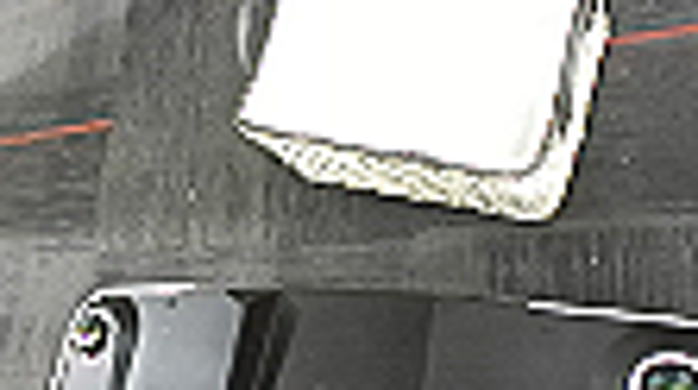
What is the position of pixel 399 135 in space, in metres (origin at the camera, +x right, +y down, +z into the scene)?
(0.056, -0.065, 0.609)

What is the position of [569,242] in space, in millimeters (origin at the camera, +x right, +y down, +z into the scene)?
(269, 58, 662)

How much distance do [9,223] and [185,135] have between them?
0.454 meters

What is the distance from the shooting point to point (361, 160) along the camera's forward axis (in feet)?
2.157

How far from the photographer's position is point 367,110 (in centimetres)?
64.0

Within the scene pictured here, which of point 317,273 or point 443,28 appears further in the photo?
point 317,273

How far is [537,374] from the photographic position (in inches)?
15.52

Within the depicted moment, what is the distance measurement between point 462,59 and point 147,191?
626mm

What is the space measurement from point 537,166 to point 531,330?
182 mm

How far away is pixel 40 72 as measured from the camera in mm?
1208

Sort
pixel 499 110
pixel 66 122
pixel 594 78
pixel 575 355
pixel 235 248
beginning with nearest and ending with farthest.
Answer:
1. pixel 575 355
2. pixel 499 110
3. pixel 594 78
4. pixel 235 248
5. pixel 66 122

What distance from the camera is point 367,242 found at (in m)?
0.778

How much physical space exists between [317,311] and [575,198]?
0.357m

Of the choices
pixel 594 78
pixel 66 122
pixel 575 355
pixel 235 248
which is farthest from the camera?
pixel 66 122

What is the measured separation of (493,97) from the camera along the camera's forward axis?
1.882ft

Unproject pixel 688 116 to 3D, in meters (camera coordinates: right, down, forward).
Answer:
(0.401, -0.093, 0.645)

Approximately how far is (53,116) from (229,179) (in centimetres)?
49.2

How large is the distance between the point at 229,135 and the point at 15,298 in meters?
0.545

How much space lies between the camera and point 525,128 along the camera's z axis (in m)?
0.546

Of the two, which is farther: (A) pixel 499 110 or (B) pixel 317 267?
(B) pixel 317 267

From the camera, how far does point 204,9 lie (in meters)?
1.046

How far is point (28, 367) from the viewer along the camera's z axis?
3.254 feet

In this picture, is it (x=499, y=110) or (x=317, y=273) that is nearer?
(x=499, y=110)
